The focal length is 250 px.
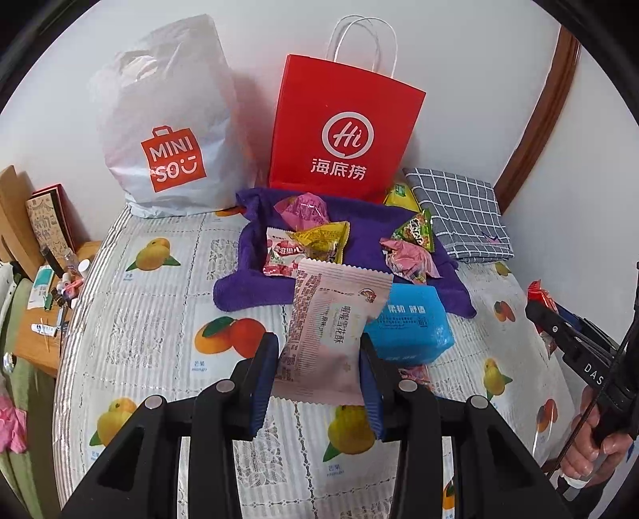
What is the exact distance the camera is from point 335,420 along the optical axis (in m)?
0.222

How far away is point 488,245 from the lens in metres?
0.480

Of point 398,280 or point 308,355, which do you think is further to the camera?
point 398,280

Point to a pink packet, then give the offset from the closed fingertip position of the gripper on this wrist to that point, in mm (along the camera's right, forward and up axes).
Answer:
[331, 331], offset (8, -14, 9)

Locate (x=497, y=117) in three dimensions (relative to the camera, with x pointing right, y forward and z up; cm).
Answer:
(47.9, 40.7, 42.0)

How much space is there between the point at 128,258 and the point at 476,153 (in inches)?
31.84

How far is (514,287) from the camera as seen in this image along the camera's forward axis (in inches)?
17.91

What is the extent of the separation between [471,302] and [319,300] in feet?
1.264

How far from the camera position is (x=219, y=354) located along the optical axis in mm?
241

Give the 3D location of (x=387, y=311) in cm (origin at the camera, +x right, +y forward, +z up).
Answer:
(7.6, 25.2, -3.6)

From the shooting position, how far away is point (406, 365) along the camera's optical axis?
27.0 centimetres

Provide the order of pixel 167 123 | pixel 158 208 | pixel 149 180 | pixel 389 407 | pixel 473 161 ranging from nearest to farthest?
1. pixel 389 407
2. pixel 167 123
3. pixel 149 180
4. pixel 158 208
5. pixel 473 161

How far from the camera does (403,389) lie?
72 millimetres

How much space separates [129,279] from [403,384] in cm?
34.6

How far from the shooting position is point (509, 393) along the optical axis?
0.873ft

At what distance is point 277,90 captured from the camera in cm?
34.8

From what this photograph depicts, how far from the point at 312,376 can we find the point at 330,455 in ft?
0.500
